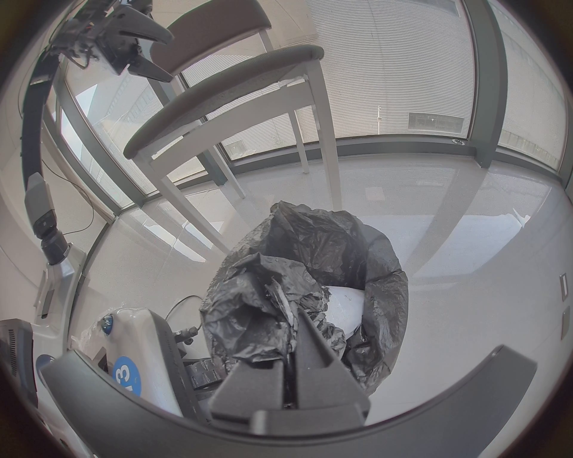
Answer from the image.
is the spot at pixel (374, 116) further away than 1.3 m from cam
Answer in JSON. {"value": false}
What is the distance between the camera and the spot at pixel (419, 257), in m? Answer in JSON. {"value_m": 0.32}
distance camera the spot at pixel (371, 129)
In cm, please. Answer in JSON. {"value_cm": 61}
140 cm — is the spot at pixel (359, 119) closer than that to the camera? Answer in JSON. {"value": true}
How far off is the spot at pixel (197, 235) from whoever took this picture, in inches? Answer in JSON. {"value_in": 27}
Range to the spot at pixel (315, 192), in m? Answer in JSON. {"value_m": 0.60}
